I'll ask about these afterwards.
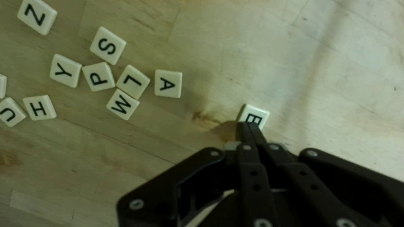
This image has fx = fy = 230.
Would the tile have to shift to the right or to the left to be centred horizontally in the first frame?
Right.
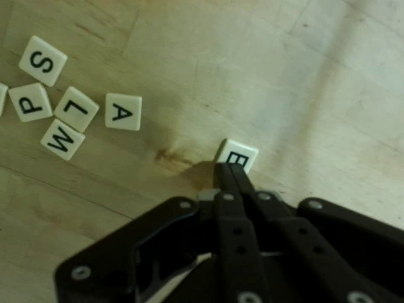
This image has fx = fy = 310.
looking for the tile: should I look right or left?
Left.
